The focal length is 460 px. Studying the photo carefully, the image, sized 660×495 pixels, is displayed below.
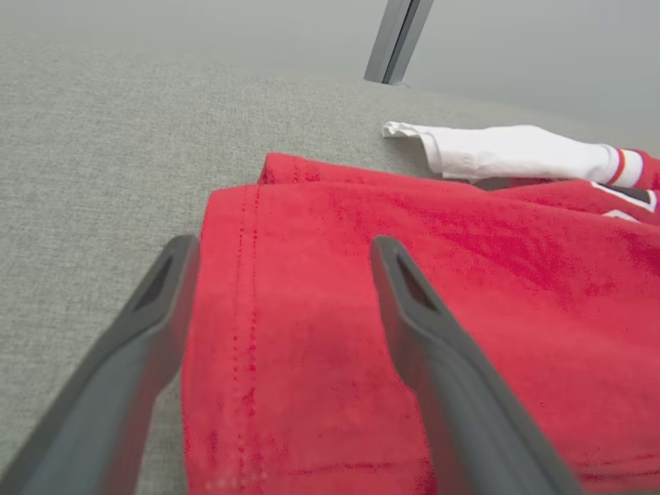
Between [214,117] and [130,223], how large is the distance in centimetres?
10.0

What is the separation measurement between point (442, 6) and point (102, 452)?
0.685 meters

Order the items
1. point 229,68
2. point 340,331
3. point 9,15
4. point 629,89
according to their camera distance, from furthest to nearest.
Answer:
1. point 629,89
2. point 9,15
3. point 229,68
4. point 340,331

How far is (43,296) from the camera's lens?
146mm

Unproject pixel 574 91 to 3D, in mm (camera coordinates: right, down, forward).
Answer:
(382, -245, 717)

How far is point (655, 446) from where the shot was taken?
5.84 inches

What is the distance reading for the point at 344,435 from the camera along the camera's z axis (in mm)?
125

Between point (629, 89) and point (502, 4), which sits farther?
point (629, 89)

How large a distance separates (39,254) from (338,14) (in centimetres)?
54.6

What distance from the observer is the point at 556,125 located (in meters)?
0.360

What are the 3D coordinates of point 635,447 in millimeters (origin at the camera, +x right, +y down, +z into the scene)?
(94, 61, 147)

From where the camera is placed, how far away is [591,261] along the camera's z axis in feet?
0.609

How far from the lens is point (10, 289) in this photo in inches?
5.70

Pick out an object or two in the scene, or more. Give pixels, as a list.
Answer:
- red hem (225, 374)

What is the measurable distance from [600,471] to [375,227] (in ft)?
0.346

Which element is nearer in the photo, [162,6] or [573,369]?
[573,369]

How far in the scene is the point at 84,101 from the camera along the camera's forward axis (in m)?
0.237

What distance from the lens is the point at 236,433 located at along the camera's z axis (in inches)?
4.91
